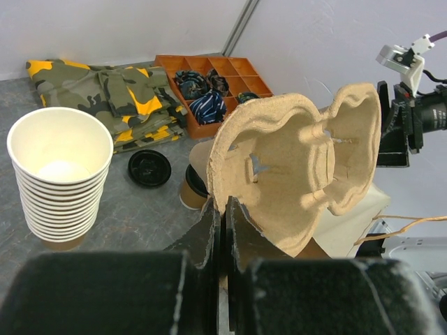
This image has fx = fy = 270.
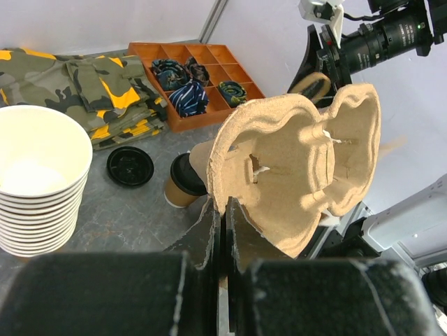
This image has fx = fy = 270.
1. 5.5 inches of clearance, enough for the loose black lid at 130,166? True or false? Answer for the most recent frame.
True
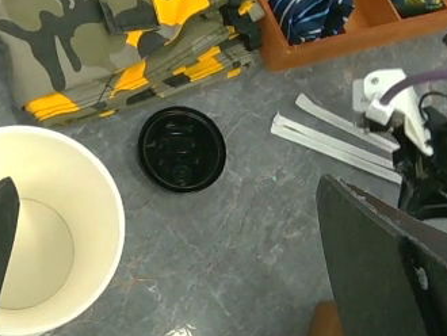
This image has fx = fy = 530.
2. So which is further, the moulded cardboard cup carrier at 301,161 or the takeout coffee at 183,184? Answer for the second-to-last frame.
The takeout coffee
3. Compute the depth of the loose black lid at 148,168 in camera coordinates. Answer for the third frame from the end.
Around 23.2 inches
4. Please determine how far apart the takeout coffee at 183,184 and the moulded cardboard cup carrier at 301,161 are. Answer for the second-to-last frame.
Around 12.9 inches
